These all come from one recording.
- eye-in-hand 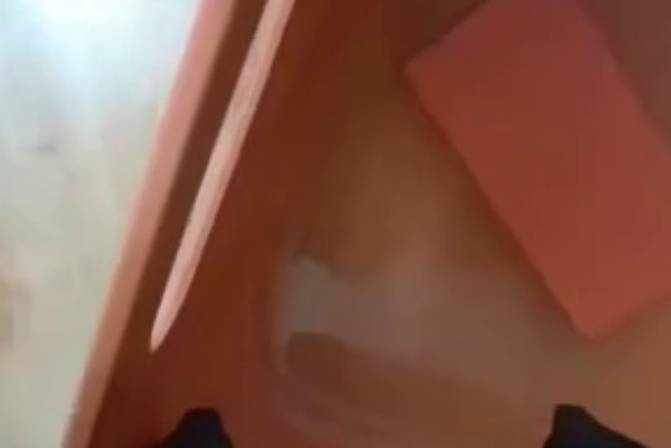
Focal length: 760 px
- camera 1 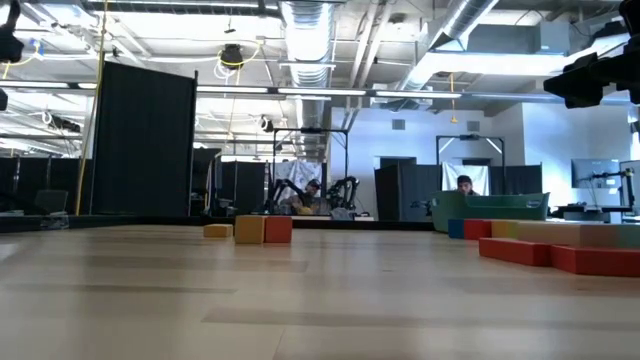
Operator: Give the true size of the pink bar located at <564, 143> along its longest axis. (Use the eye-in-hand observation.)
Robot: Around 6.7 cm.
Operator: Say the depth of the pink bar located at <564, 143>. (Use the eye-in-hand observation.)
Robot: Around 13.8 cm.
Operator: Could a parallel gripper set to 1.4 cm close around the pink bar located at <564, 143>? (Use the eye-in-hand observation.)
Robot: No.
